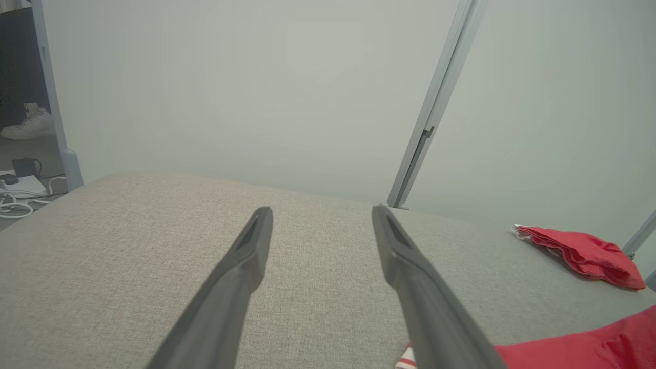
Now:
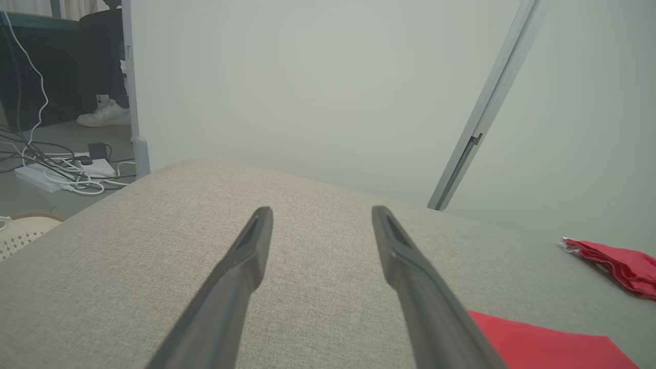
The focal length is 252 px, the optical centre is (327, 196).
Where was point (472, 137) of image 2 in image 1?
[425, 130]
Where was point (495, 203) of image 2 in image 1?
[451, 193]
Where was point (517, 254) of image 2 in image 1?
[472, 249]
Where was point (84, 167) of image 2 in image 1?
[8, 187]
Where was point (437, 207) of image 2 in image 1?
[396, 204]
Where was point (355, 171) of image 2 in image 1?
[311, 172]
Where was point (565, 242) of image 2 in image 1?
[517, 229]
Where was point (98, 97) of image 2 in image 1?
[26, 106]
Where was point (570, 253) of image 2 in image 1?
[523, 240]
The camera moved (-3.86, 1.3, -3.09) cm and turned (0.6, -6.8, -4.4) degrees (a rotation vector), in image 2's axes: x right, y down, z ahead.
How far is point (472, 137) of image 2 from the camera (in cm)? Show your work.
In image 1: (425, 130)
Lens distortion: small
Corrected for the turn = (425, 130) rotated by (-0.6, 6.8, 4.4) degrees = (466, 138)
Disparity in x = 466 − 472 = -6 px, too small to triangulate
Estimated depth ≈ 70.8 cm
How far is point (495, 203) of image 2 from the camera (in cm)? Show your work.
In image 1: (451, 193)
Lens distortion: small
Corrected for the turn = (451, 193) rotated by (-0.6, 6.8, 4.4) degrees = (490, 207)
Disparity in x = 490 − 495 = -5 px, too small to triangulate
Estimated depth ≈ 78.2 cm
